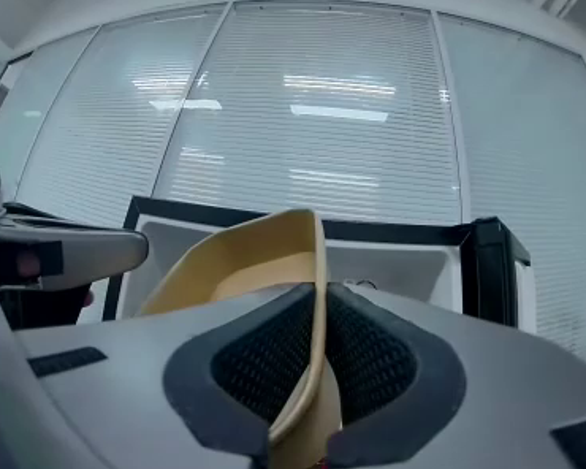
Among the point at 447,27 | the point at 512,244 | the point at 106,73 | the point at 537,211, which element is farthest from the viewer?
the point at 106,73

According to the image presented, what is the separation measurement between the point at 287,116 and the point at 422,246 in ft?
2.40

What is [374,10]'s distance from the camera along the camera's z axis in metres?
0.79

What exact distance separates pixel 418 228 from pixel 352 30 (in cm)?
107.3

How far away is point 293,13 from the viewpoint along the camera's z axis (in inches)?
33.95

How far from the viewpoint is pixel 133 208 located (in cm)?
28.3

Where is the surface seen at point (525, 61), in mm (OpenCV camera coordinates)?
(1143, -771, 642)

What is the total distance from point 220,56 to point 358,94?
0.67 m

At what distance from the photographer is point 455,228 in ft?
0.77

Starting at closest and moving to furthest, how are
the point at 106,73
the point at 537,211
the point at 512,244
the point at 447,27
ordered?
the point at 512,244 < the point at 537,211 < the point at 447,27 < the point at 106,73

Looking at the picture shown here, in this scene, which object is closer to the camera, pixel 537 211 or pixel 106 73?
pixel 537 211

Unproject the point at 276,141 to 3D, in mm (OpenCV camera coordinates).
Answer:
(-63, -321, 795)

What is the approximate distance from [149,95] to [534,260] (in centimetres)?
171.6

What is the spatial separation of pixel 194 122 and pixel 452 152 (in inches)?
39.04

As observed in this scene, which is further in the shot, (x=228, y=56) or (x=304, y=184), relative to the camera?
(x=228, y=56)

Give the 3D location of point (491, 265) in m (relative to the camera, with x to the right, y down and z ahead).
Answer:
(0.192, 0.041, 0.196)

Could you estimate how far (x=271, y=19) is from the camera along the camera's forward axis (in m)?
0.87

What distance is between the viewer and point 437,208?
68.8 centimetres

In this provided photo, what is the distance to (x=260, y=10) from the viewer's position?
0.89 meters

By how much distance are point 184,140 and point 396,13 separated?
118.0 centimetres

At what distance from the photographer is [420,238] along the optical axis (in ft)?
0.80

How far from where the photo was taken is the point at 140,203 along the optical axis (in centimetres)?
28.2
